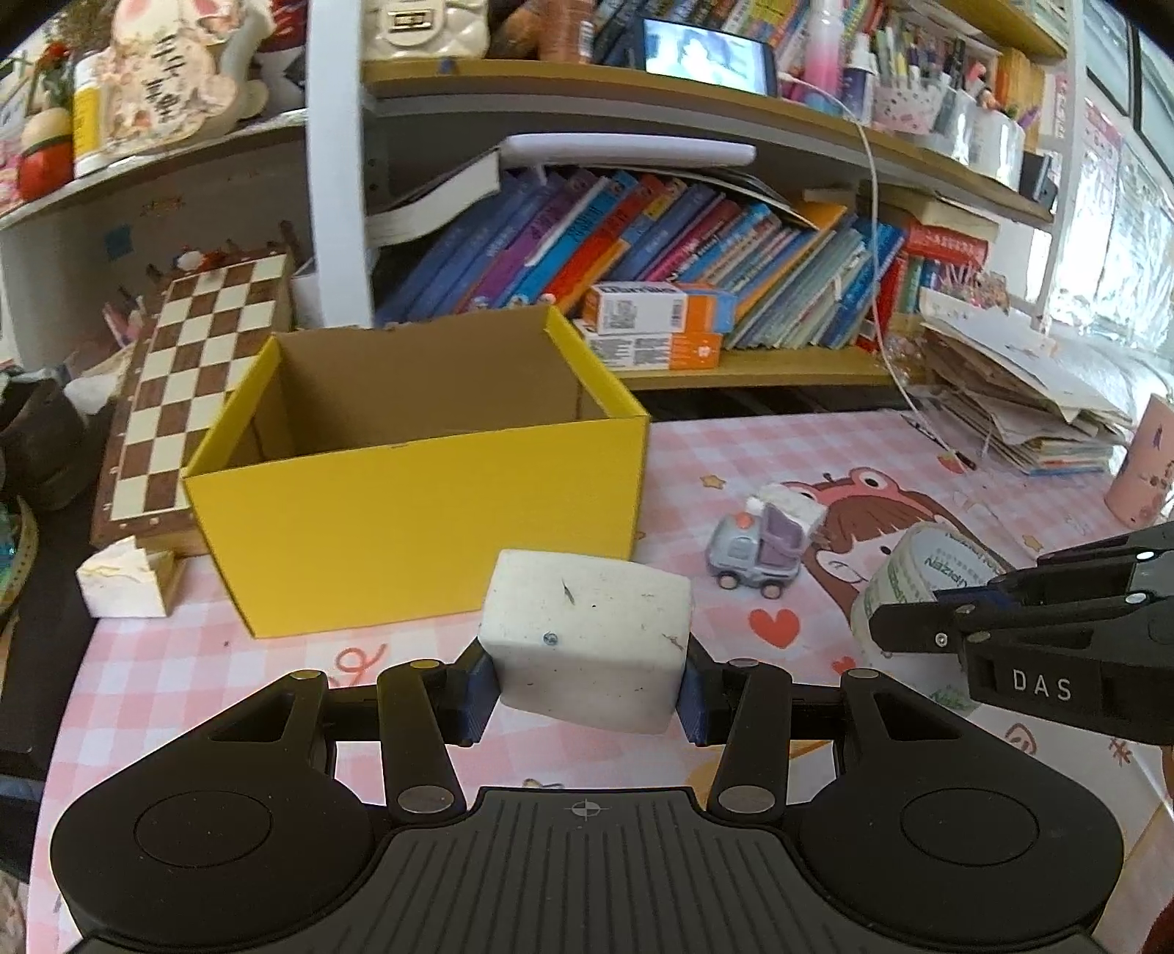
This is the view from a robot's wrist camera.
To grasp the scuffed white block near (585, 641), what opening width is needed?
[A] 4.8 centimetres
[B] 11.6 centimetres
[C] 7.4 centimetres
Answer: A
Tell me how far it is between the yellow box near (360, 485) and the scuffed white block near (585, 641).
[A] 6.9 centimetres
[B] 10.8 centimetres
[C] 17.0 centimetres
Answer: C
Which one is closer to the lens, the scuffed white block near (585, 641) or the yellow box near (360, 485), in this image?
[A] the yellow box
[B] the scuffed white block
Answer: B
